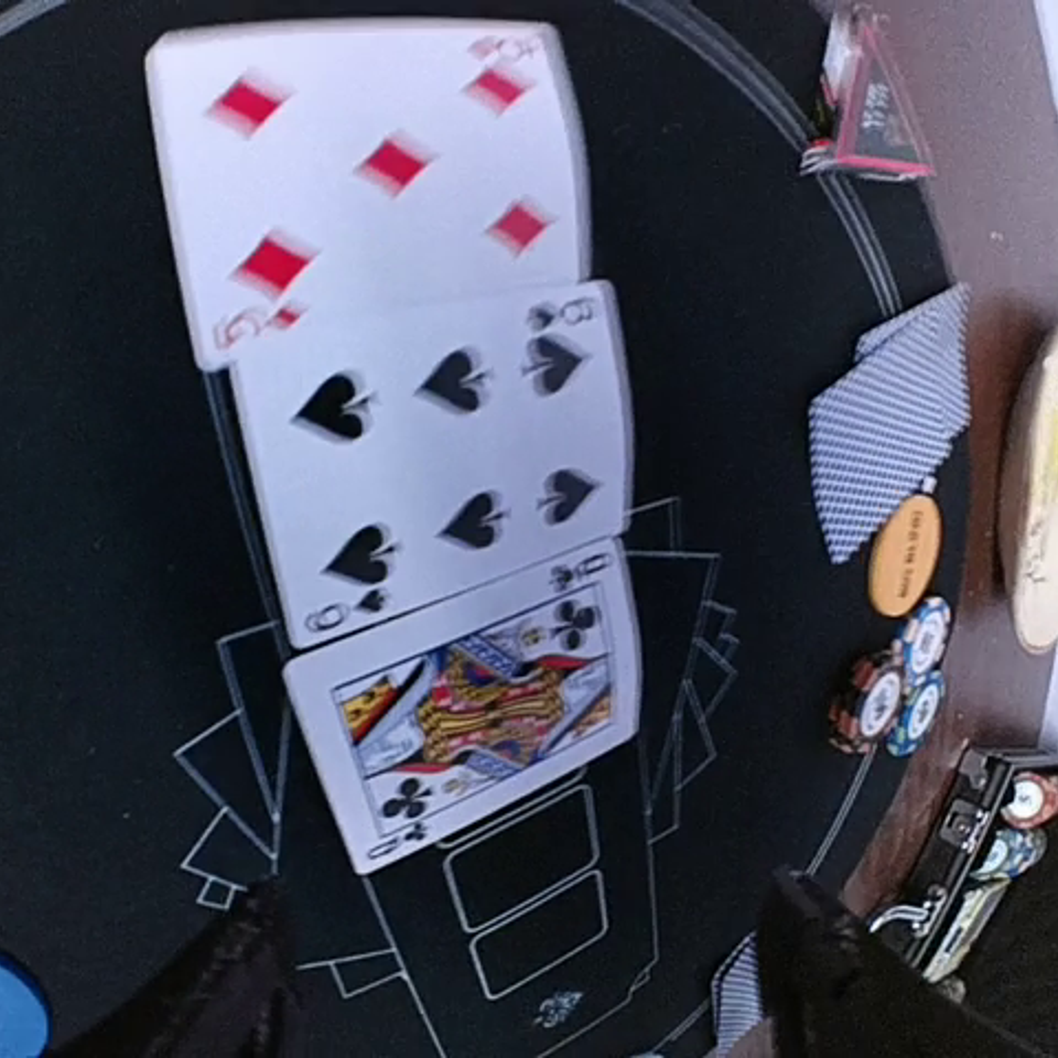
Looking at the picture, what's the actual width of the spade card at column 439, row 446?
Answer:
6.0 centimeters.
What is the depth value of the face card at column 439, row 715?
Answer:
16.3 centimeters.
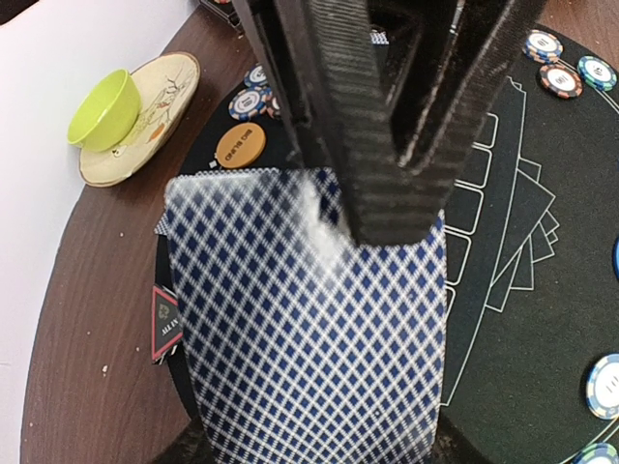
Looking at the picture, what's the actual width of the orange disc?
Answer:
4.7 centimeters.
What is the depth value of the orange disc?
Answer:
27.3 centimeters.
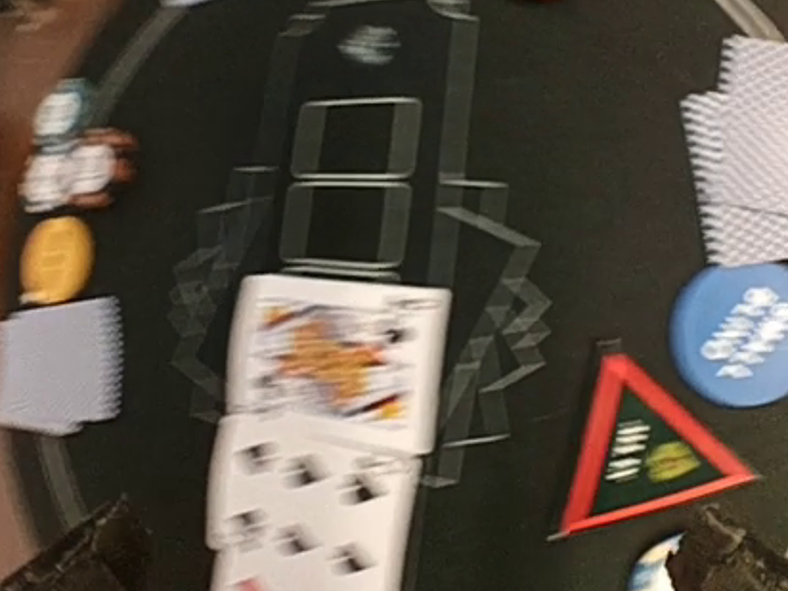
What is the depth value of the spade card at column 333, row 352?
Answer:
24.3 centimeters.
